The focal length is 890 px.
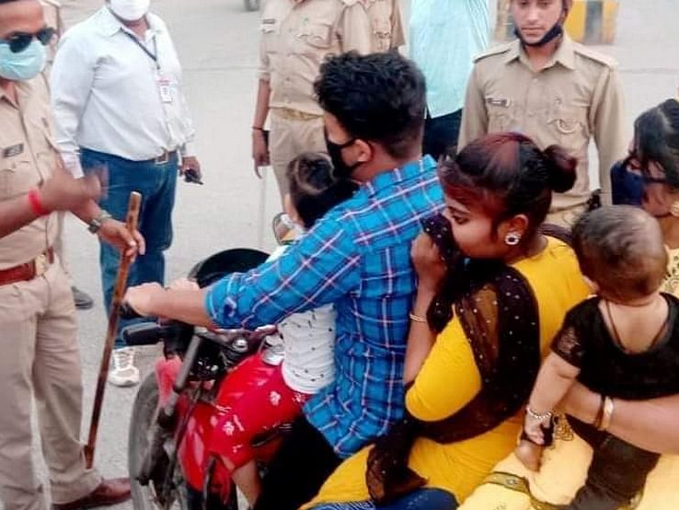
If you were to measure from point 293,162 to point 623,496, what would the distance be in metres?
1.18

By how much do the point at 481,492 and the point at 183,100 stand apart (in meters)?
2.96

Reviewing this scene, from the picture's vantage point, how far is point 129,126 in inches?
156

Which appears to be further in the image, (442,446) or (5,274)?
(5,274)

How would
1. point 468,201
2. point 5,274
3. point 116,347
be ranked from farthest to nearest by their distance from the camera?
point 116,347 → point 5,274 → point 468,201

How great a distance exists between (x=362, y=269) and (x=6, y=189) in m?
1.24

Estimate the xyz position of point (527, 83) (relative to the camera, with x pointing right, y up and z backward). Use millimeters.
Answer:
(730, 665, -3414)

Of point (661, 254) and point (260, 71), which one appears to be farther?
point (260, 71)

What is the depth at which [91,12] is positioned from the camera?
1510 centimetres

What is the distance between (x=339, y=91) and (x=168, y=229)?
2.60 metres

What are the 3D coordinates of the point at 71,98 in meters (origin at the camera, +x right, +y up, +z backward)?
(-1.16, 0.68, -3.86)

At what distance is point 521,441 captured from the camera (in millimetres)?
1720

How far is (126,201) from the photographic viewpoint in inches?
161

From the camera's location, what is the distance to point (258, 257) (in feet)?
8.57

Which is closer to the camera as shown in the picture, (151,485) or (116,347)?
(151,485)

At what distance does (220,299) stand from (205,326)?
6.3 inches

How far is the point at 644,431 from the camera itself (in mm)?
1500

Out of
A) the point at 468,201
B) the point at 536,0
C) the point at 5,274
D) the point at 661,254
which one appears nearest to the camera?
the point at 661,254

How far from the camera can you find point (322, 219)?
1915 millimetres

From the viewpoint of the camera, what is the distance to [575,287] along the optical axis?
1.73m

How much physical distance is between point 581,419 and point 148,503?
1.82 meters

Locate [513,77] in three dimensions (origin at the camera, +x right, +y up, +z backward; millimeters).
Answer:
(683, 694, -3449)

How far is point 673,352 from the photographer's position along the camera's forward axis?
1477mm
